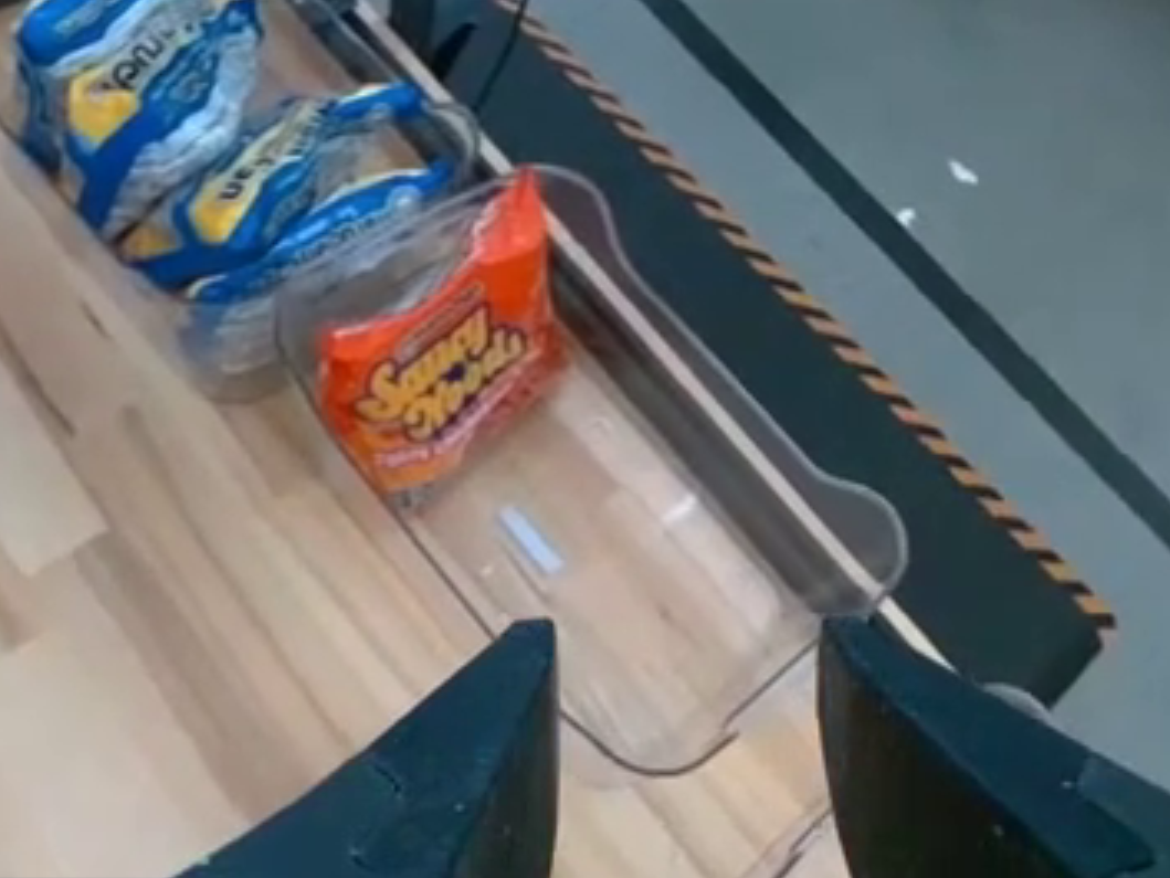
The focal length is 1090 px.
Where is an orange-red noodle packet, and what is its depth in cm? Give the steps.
Pixel: (432, 369)
Endpoints: (341, 439), (544, 274)
Size in pixels = sqrt((544 - 341)^2 + (439 - 274)^2) = 262 px
Real size ≈ 11.6 cm
Depth = focal length * real size / size in pixels = 1090 * 11.6 / 262 = 48.3 cm
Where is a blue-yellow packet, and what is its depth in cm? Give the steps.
Pixel: (154, 114)
Endpoints: (61, 184), (259, 28)
Size in pixels = sqrt((259 - 61)^2 + (184 - 28)^2) = 252 px
Real size ≈ 12.2 cm
Depth = focal length * real size / size in pixels = 1090 * 12.2 / 252 = 52.8 cm
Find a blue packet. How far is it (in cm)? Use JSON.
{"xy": [233, 207], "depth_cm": 47.2}
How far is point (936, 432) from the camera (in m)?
1.634
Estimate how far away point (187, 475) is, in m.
0.516
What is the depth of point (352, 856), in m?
0.061
